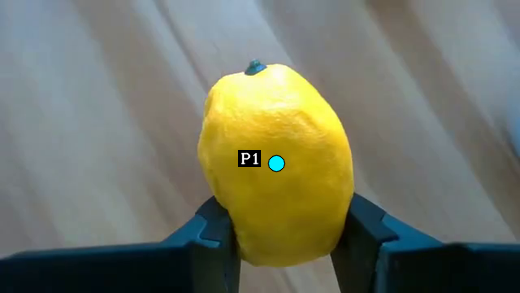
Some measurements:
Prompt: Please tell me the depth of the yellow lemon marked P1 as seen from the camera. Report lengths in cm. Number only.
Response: 7

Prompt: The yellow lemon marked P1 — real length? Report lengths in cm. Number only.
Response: 6

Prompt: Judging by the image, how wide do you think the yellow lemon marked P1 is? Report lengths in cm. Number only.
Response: 4

